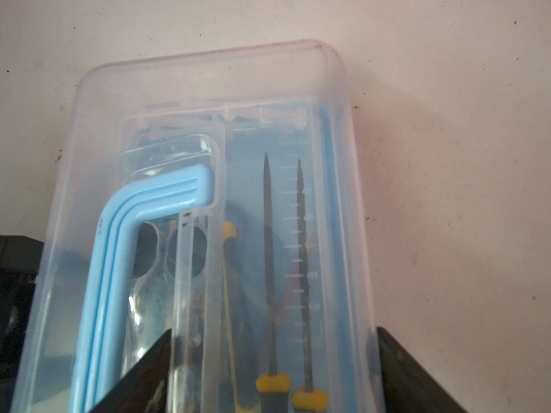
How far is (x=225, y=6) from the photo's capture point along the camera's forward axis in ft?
0.97

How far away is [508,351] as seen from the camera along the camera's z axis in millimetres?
179

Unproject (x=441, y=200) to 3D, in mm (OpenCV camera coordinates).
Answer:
(145, -5, 211)

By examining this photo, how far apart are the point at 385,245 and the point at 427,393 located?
0.15m

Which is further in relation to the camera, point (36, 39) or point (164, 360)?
point (36, 39)

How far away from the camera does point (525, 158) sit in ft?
0.70

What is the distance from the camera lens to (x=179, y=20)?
0.978ft

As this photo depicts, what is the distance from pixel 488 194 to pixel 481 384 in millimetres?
139

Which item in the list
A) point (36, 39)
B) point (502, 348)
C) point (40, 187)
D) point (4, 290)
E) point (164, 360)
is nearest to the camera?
point (164, 360)

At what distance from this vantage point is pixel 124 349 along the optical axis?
9.6 cm

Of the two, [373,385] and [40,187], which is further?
[40,187]

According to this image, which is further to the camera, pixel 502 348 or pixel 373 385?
pixel 502 348

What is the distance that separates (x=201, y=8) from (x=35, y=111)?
0.24 meters

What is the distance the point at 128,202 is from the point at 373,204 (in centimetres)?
18.9

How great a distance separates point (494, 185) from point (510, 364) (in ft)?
0.43

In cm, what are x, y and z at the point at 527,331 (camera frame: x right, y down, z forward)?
(18.8, 8.7, 18.1)

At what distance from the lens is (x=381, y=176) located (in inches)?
8.75

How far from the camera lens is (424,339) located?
0.611 ft

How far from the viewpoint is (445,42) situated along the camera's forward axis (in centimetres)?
25.0

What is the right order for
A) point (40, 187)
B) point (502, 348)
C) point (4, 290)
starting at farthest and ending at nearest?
1. point (40, 187)
2. point (502, 348)
3. point (4, 290)

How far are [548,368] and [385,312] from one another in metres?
0.11

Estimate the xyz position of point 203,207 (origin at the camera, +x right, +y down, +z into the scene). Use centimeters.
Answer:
(-3.3, 0.1, 10.9)

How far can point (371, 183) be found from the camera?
0.727 feet
